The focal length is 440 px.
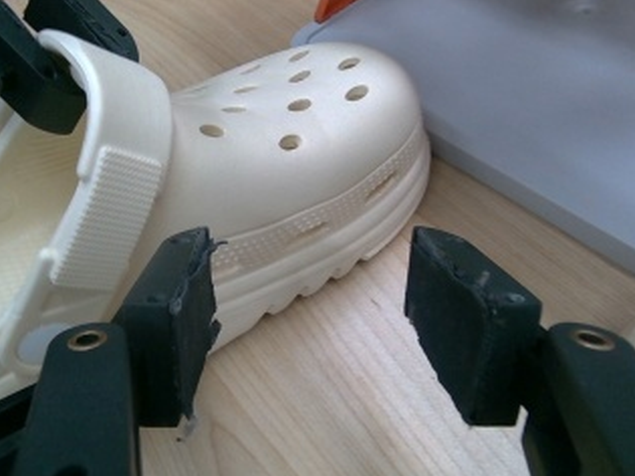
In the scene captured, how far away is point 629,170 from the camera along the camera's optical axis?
199 millimetres

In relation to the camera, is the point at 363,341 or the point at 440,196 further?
the point at 440,196

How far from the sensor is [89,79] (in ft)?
0.350

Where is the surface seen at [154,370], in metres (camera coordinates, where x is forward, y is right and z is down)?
(0.069, -0.027, 0.021)

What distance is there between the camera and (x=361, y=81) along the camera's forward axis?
16.5 centimetres

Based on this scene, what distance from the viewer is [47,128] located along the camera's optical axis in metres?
0.127

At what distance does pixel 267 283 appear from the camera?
16.1 centimetres

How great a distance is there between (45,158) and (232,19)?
0.688 ft

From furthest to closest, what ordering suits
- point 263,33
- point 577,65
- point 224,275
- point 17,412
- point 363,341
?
point 263,33 > point 577,65 > point 363,341 > point 224,275 > point 17,412

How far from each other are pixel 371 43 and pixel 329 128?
140 millimetres

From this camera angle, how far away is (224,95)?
0.162 meters

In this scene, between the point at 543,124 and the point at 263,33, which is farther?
the point at 263,33

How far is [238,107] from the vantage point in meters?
0.154

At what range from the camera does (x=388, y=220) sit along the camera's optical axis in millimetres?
184

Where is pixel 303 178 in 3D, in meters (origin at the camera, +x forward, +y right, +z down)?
(0.147, -0.005, -0.020)

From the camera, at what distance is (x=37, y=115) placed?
0.403 feet

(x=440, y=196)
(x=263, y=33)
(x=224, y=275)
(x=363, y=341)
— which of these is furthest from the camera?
(x=263, y=33)

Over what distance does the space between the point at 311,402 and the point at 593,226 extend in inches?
5.20

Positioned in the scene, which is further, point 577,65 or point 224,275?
point 577,65

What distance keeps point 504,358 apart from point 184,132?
0.327 feet

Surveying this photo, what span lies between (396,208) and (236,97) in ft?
0.253

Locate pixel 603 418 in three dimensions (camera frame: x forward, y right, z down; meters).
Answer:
(0.057, 0.035, 0.022)

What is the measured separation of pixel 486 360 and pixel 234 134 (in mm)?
99
